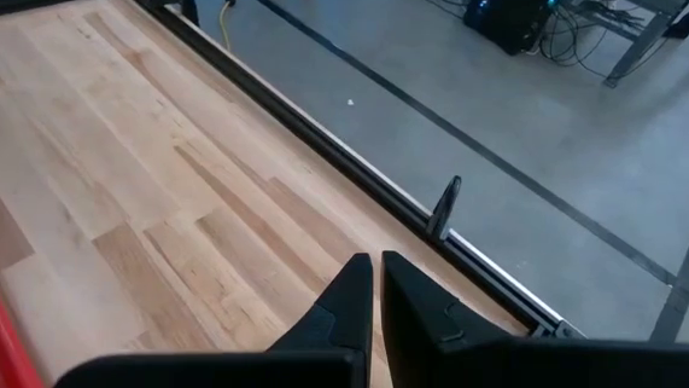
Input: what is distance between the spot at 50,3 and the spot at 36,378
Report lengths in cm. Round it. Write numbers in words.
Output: sixty-three centimetres
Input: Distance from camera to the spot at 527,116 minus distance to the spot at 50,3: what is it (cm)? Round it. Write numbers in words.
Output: one hundred fifty-seven centimetres
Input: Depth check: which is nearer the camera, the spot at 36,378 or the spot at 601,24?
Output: the spot at 36,378
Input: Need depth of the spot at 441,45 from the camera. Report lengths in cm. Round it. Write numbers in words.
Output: two hundred fifty-seven centimetres
